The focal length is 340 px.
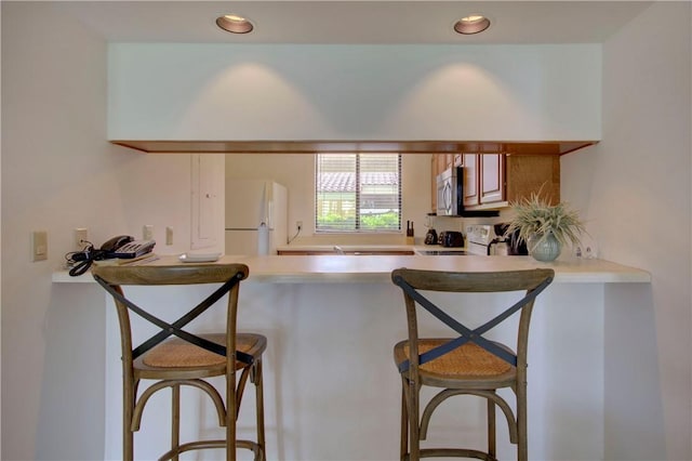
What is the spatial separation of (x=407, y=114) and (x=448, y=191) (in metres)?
1.93

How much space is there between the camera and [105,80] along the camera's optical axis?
5.21ft

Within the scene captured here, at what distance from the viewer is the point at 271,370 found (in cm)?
160

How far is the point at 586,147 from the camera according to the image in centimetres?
169

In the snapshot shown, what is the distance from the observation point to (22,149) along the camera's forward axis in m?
1.18

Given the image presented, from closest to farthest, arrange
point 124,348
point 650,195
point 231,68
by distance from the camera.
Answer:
point 124,348 < point 650,195 < point 231,68

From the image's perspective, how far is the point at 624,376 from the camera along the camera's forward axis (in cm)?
146

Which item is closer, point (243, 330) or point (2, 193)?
point (2, 193)

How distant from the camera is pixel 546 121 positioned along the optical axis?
1.61 metres

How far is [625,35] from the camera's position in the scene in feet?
4.75

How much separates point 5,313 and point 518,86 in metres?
2.27

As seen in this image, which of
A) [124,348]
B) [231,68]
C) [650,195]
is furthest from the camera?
[231,68]

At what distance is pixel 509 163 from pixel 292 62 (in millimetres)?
1392

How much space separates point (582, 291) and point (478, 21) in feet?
4.32

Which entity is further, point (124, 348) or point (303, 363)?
point (303, 363)

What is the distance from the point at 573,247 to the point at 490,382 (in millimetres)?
1146

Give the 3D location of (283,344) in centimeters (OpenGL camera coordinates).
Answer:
(-30, -54, -160)

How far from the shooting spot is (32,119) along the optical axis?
1.22m

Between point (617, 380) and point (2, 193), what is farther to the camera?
point (617, 380)

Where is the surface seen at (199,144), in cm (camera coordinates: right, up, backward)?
(-74, 43, -169)

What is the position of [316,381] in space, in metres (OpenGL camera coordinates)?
(-0.14, -0.72, -1.60)

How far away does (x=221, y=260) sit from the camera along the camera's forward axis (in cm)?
162

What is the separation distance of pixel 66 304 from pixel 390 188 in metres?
4.05
